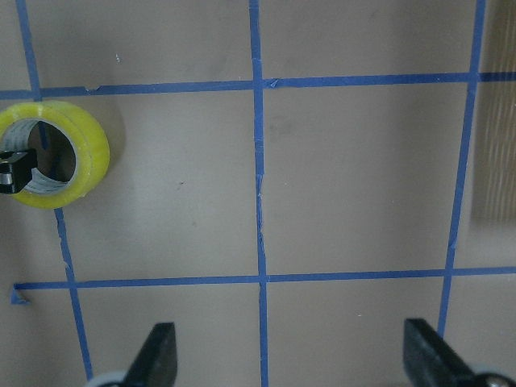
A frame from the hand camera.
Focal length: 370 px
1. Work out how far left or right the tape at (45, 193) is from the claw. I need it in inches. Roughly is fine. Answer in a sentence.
The side offset from the fingertips to the tape at (45, 193) works out to 10 inches left.
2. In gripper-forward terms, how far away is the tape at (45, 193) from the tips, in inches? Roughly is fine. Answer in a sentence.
The axial distance from the jaws to the tape at (45, 193) is 10 inches.
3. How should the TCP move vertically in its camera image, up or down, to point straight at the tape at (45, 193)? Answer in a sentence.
As shown by the wrist cam, the gripper reaches the tape at (45, 193) in aim by moving up.
